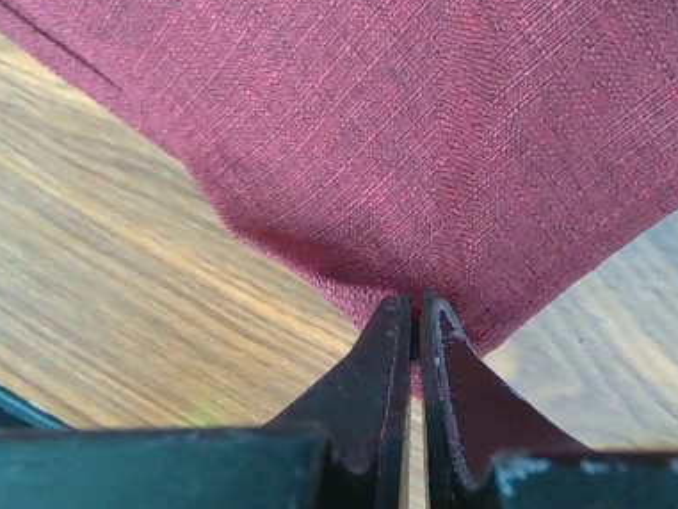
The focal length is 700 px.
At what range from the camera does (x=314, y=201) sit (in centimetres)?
18.0

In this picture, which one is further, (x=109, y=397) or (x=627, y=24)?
(x=109, y=397)

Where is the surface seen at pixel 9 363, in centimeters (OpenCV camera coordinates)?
(-12.8, 4.3, 29.2)

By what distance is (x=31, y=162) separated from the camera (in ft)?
0.696

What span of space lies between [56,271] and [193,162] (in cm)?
8.3

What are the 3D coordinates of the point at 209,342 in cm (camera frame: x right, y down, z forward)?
(-4.3, 2.9, 24.3)

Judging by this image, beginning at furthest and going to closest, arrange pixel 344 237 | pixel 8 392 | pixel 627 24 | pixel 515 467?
pixel 8 392 > pixel 344 237 > pixel 627 24 > pixel 515 467

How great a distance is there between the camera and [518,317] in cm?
17.4

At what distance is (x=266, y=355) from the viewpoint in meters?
0.238

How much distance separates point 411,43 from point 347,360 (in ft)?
0.249

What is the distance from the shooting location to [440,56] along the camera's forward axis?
0.148 metres

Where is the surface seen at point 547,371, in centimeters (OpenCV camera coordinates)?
(6.1, 3.4, 20.2)

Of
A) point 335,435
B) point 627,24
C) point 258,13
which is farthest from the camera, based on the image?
point 258,13

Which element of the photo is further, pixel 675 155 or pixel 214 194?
pixel 214 194

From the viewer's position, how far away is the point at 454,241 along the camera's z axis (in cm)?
16.8

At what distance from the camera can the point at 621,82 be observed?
13.8 cm

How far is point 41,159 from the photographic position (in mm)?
210

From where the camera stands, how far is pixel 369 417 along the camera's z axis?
0.276ft

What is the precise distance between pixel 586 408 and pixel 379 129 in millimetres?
110

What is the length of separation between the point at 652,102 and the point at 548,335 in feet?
0.253

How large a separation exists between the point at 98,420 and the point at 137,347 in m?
0.061

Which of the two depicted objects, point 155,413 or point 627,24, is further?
point 155,413

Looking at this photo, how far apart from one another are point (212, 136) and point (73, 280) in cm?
9.1
